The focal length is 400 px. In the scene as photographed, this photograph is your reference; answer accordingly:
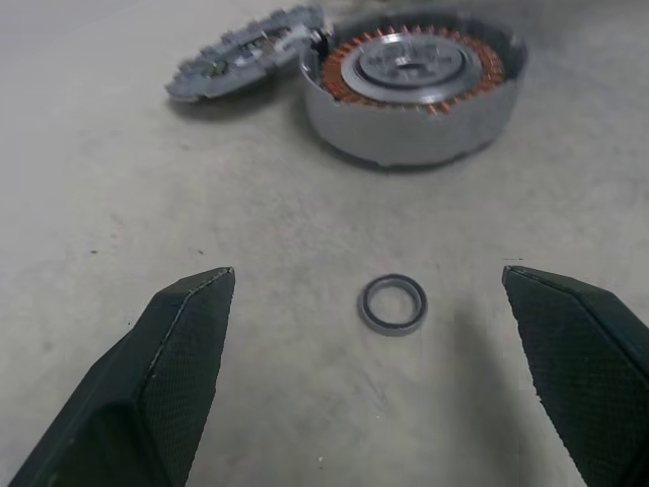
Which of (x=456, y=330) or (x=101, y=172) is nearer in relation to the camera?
(x=456, y=330)

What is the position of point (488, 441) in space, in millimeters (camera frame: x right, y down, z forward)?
(40, 47, 96)

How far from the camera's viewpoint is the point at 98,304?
0.136 metres

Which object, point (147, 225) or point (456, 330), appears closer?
point (456, 330)

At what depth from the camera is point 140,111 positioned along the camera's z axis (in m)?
0.216

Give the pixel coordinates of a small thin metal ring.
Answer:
(392, 303)

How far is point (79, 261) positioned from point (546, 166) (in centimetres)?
18.2

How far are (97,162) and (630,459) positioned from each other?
0.215 m

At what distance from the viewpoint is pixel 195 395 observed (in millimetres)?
78

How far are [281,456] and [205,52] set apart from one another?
0.217 metres

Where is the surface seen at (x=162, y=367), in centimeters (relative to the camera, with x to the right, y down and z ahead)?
(-2.6, 2.0, 6.5)

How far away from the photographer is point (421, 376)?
0.354 ft

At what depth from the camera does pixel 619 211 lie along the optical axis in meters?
0.135

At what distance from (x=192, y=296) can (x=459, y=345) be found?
0.244 feet

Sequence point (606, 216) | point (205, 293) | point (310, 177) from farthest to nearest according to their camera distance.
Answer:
1. point (310, 177)
2. point (606, 216)
3. point (205, 293)

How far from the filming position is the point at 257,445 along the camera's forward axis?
10.2 centimetres

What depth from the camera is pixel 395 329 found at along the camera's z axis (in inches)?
4.52

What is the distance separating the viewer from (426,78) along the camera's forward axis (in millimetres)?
159
